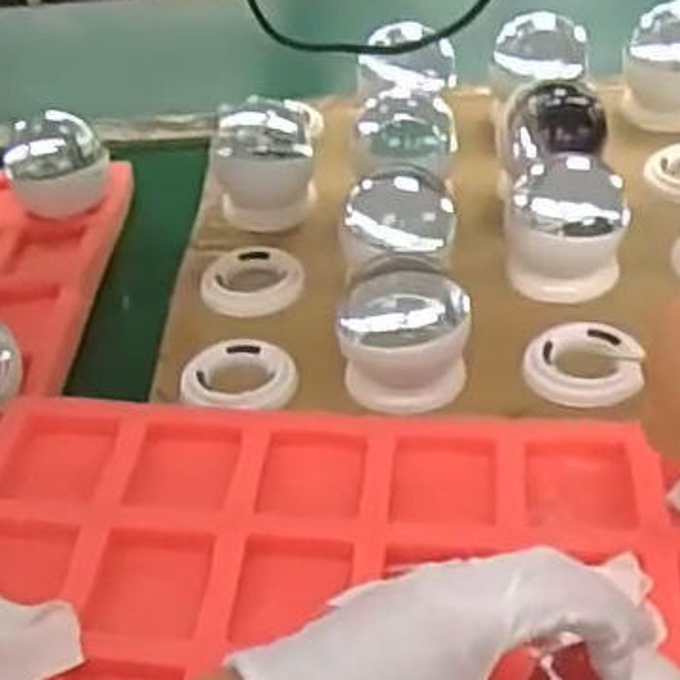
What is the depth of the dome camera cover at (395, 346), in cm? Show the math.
Edge pixels: (403, 259), (403, 415)
Physical span ≈ 9.1 cm
Span in the image = 415 − 259 = 156 px
Focal length ≈ 1080 px
Distance = focal length × physical span / span in the image = 1080 × 9.1 / 156 = 63.0 cm
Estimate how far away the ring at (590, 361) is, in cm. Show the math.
Edge pixels: (521, 366), (642, 366)
Physical span ≈ 7.3 cm
Span in the image = 642 − 521 = 121 px
Distance = focal length × physical span / span in the image = 1080 × 7.3 / 121 = 65.2 cm
